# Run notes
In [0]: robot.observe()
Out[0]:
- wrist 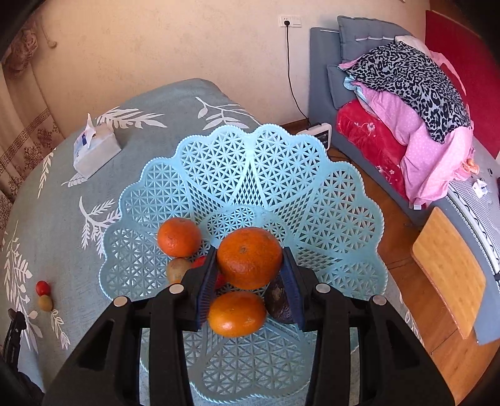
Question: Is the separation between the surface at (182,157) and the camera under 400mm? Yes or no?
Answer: Yes.

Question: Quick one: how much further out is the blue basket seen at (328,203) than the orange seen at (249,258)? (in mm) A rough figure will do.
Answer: Just about 47mm.

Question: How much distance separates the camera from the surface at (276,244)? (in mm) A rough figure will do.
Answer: It's roughly 110mm from the lens.

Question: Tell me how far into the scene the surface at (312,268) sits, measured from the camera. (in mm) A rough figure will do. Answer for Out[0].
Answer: Maybe 141mm.

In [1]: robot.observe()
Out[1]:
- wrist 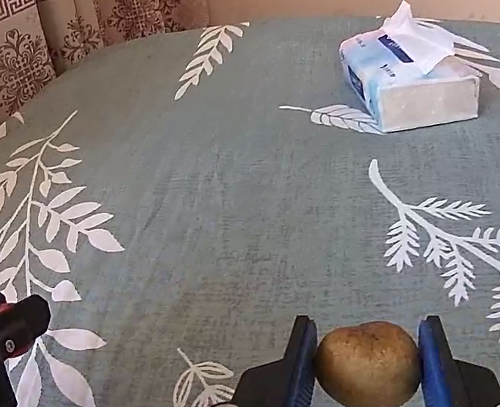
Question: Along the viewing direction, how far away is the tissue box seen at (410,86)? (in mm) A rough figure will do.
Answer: Approximately 333mm.

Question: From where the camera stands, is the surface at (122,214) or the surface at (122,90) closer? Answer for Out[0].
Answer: That would be the surface at (122,214).

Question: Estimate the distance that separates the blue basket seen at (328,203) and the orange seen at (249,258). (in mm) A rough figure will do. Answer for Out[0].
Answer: ~86mm

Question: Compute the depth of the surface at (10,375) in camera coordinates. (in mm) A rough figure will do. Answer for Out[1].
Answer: Depth: 240mm.

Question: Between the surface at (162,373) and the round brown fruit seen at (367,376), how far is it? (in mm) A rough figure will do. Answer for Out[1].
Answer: Somewhere around 154mm.

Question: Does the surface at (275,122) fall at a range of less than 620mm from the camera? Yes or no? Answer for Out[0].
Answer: No.

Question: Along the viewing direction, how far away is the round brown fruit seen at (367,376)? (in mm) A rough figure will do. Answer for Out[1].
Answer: Estimated at 100mm.

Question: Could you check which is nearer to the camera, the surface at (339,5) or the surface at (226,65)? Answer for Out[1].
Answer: I'd say the surface at (226,65).

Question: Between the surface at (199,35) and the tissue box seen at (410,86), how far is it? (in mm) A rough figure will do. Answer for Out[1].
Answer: About 343mm, straight-line.

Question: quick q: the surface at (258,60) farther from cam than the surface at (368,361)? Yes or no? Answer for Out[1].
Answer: Yes.

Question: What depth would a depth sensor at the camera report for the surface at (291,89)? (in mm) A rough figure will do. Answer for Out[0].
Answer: About 1204mm from the camera.

